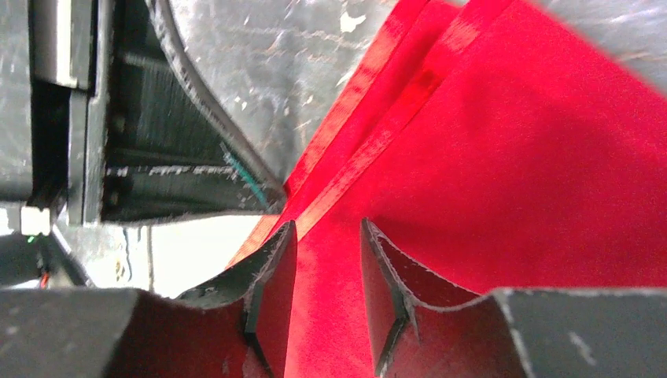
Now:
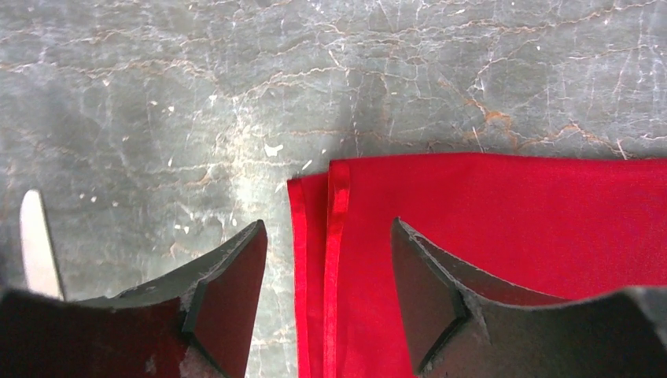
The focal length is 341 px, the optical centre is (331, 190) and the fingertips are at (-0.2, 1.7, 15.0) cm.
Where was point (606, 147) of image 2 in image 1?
out of view
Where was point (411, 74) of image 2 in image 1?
out of view
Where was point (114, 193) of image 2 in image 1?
[199, 47]
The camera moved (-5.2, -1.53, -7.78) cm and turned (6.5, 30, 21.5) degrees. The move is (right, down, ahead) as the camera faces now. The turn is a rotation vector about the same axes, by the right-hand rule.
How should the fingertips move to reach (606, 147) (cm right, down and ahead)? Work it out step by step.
In image 1: out of view, so can't triangulate
Depth by eye: about 20.6 cm
Right of the camera: about 16.8 cm
Down from the camera: about -2.6 cm
From the fingertips = (right, down, depth) - fingertips = (16.8, -2.6, 20.6) - (-0.2, 1.7, 15.0) = (17.0, -4.3, 5.6) cm
Between the fingers? no
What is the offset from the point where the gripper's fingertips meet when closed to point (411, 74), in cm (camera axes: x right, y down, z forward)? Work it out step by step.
In image 1: out of view, so can't triangulate
Depth by eye: about 19.9 cm
Right of the camera = (x - centre x) * depth / focal length = (411 - 331) * 19.9 / 341 = 4.7 cm
Down from the camera = (y - centre y) * depth / focal length = (74 - 190) * 19.9 / 341 = -6.8 cm
From the fingertips = (right, down, depth) - fingertips = (4.7, -6.8, 19.9) - (-0.2, 1.7, 15.0) = (4.9, -8.5, 4.9) cm
Between the fingers? no
